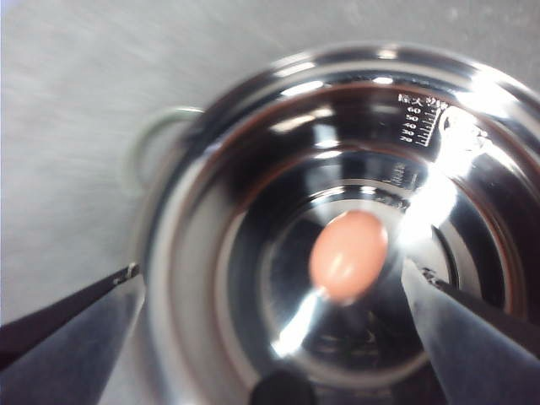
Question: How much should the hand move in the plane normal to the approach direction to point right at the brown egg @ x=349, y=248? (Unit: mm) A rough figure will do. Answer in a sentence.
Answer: The gripper should go 43 mm to the right and 34 mm down.

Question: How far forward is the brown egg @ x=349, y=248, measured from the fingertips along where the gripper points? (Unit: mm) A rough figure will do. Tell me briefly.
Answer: Approx. 82 mm.

